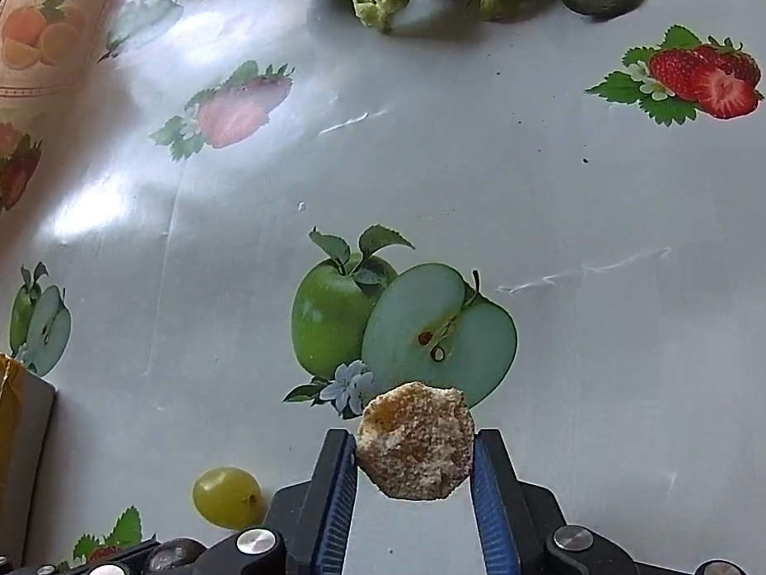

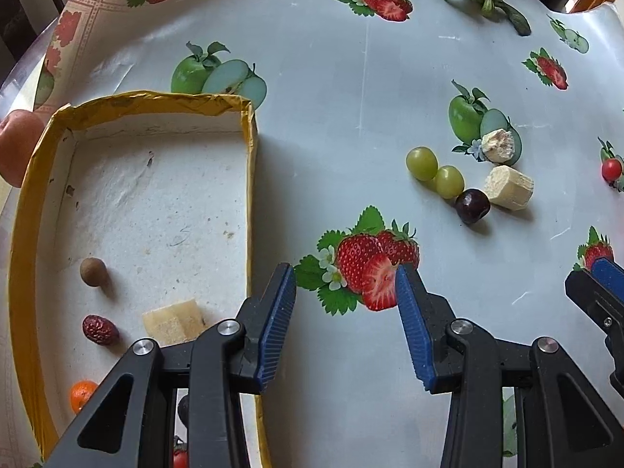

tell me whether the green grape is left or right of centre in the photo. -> right
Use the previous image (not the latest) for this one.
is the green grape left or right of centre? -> left
